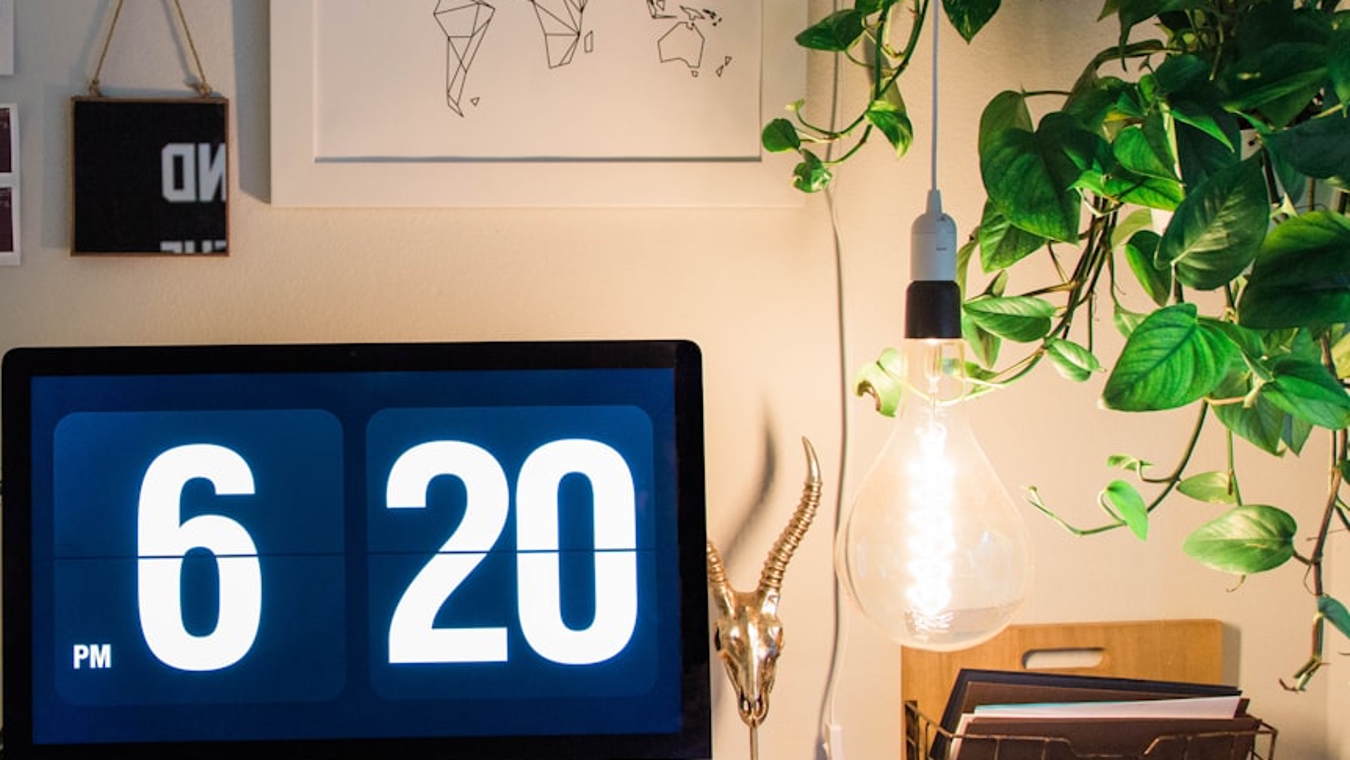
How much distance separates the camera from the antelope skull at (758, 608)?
207.7 cm.
